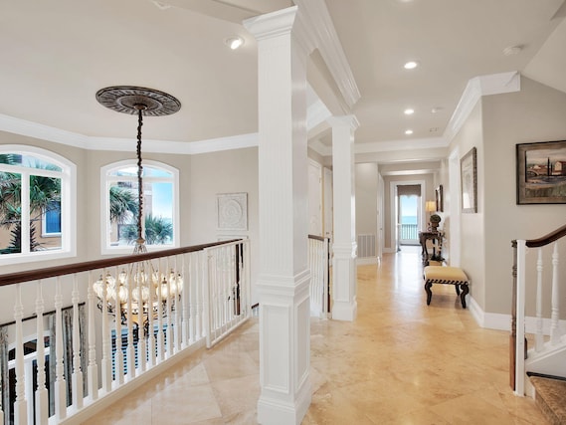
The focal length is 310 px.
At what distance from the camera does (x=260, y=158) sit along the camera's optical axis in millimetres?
1948

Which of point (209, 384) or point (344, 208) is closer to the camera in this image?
point (209, 384)

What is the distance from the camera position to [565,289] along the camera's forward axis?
3258 millimetres

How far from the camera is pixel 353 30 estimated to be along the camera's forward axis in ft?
8.22

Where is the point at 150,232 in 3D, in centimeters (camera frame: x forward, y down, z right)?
(639, 41, -274)

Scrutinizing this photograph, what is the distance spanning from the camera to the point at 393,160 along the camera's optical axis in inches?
260

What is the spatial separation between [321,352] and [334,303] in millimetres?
962

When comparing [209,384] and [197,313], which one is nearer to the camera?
[209,384]

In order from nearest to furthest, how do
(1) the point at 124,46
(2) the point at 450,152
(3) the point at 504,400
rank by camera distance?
1. (3) the point at 504,400
2. (1) the point at 124,46
3. (2) the point at 450,152

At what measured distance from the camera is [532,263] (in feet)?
11.0

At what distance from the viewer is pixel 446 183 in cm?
671

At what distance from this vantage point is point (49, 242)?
5.22 m

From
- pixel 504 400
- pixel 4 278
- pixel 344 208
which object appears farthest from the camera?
pixel 344 208

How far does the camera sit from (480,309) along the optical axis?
3.69 m

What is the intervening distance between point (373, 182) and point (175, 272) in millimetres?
6173

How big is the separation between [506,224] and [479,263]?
55cm

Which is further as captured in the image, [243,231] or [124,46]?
[243,231]

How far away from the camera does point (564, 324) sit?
3213 mm

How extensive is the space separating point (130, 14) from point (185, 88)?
1352mm

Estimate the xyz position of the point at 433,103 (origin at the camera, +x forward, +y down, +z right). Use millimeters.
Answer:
(4184, -1431, 1958)

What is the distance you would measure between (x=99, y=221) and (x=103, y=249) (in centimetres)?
53

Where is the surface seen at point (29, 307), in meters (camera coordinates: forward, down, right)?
(4.52, 1.41, -3.78)

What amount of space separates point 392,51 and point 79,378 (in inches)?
136
